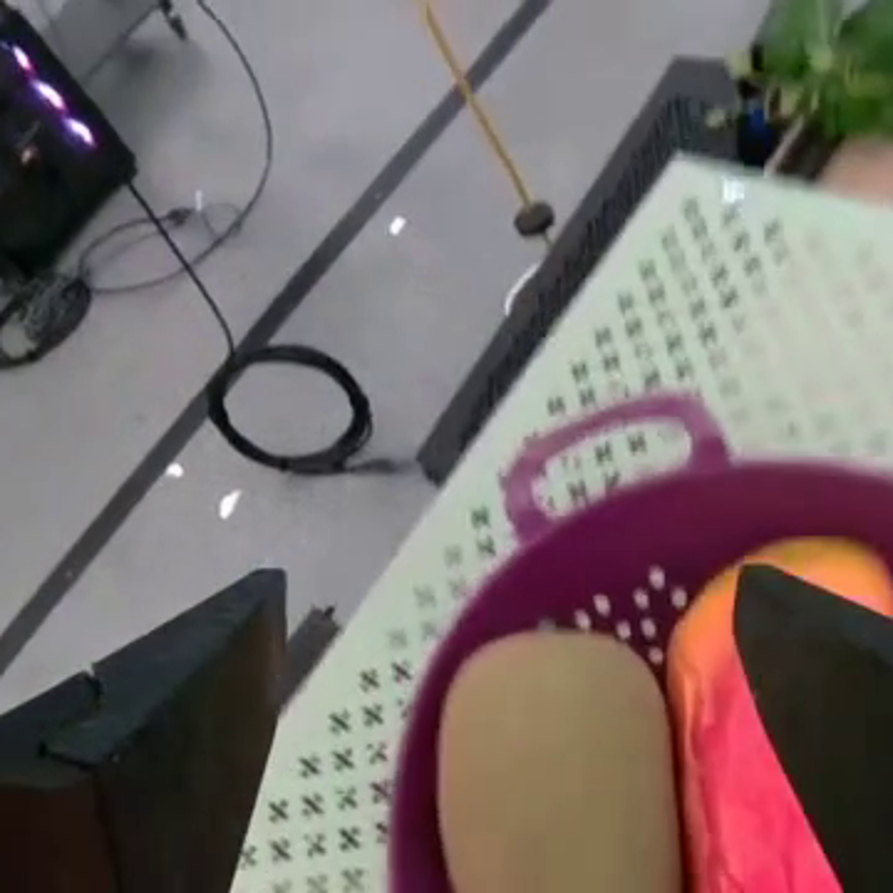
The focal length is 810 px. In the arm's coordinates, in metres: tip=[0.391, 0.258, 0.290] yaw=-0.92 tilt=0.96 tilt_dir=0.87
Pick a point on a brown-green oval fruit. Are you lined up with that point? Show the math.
Brown-green oval fruit: at (546, 752)
Going straight down, the gripper lands at: (577, 712)
Gap right in the picture ≈ -0.006 m
Gap up in the picture ≈ -0.007 m
Picture right, in the arm's axes = (cos(yaw), sin(yaw)) = (cos(-0.92), sin(-0.92)) = (0.606, -0.796)
Picture up, in the arm's axes = (-sin(yaw), cos(yaw)) = (0.796, 0.606)
Move = gap right · picture right + gap up · picture up = -0.006 · (0.606, -0.796) + (-0.007) · (0.796, 0.606) = (-0.009, 0.001) m
New position = tip + move = (0.391, 0.258) + (-0.009, 0.001) = (0.382, 0.259) m
Distance to move = √((-0.009)² + 0.001²) = 0.009 m
Lined up (within 0.02 m)? 0.009 < 0.02, so yes
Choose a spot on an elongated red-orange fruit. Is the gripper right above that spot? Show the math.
Elongated red-orange fruit: at (737, 765)
Going straight down, the gripper lands at: (577, 712)
Gap right in the picture ≈ 0.029 m
Gap up in the picture ≈ -0.010 m
Picture right, in the arm's axes = (cos(yaw), sin(yaw)) = (cos(-0.92), sin(-0.92)) = (0.606, -0.796)
Picture up, in the arm's axes = (-sin(yaw), cos(yaw)) = (0.796, 0.606)
Move = gap right · picture right + gap up · picture up = 0.029 · (0.606, -0.796) + (-0.010) · (0.796, 0.606) = (0.010, -0.029) m
New position = tip + move = (0.391, 0.258) + (0.010, -0.029) = (0.401, 0.229) m
Distance to move = √(0.010² + (-0.029)²) = 0.031 m
Lined up (within 0.02 m)? 0.031 ≥ 0.02, so no
